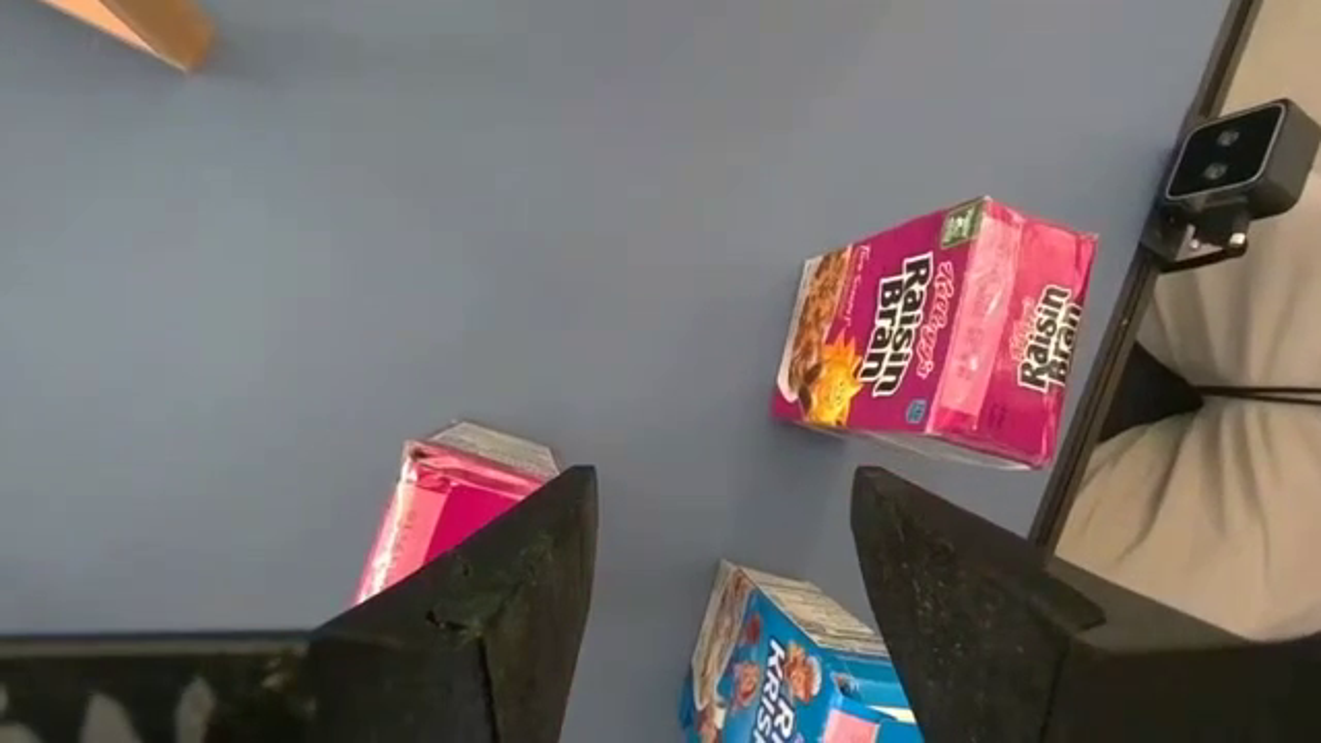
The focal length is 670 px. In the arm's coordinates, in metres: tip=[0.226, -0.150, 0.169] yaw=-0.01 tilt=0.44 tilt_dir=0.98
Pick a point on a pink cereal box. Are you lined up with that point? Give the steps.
Pink cereal box: pixel (938, 310)
Where the gripper would land: (586, 429)
Error right in the image: about 0.087 m
Error up in the image: about 0.039 m
Image right, in the arm's axes = (cos(yaw), sin(yaw)) = (cos(-0.01), sin(-0.01)) = (1.000, -0.010)
Image up, in the arm's axes = (-sin(yaw), cos(yaw)) = (0.010, 1.000)
Move = error right * image right + error up * image up = 0.087 * (1.000, -0.010) + 0.039 * (0.010, 1.000) = (0.087, 0.038) m
Goal = tip + move = (0.226, -0.150) + (0.087, 0.038) = (0.313, -0.112) m
Distance to move = sqrt(0.087^2 + 0.038^2) = 0.095 m
Lined up (within 0.02 m)? 0.095 >= 0.02, so no
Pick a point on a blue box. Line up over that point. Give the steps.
Blue box: pixel (791, 682)
Where the gripper would land: (586, 429)
Error right in the image: about 0.050 m
Error up in the image: about -0.072 m
Image right, in the arm's axes = (cos(yaw), sin(yaw)) = (cos(-0.01), sin(-0.01)) = (1.000, -0.010)
Image up, in the arm's axes = (-sin(yaw), cos(yaw)) = (0.010, 1.000)
Move = error right * image right + error up * image up = 0.050 * (1.000, -0.010) + (-0.072) * (0.010, 1.000) = (0.049, -0.072) m
Goal = tip + move = (0.226, -0.150) + (0.049, -0.072) = (0.275, -0.222) m
Distance to move = sqrt(0.049^2 + (-0.072)^2) = 0.087 m
Lined up before the move (within 0.02 m)? 0.087 >= 0.02, so no
